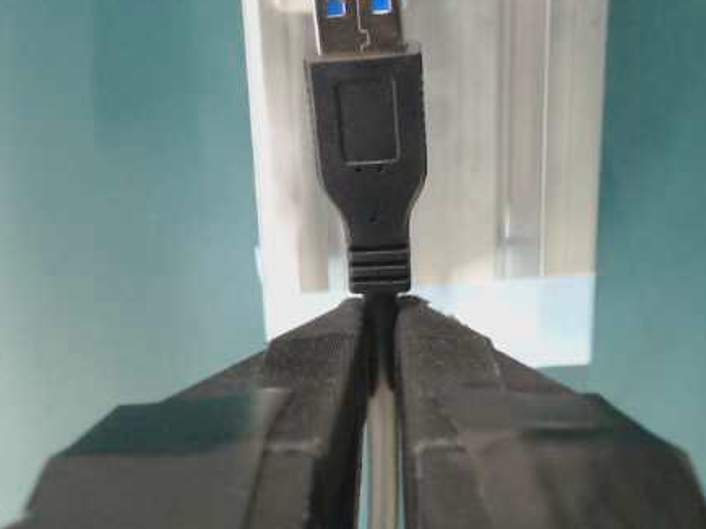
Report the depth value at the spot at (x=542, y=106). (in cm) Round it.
19 cm

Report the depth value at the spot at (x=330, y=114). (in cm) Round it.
15 cm

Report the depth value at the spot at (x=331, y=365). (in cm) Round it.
12 cm

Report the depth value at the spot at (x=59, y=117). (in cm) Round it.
19 cm

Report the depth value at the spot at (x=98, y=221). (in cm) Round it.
20 cm

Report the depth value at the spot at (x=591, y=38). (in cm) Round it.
18 cm

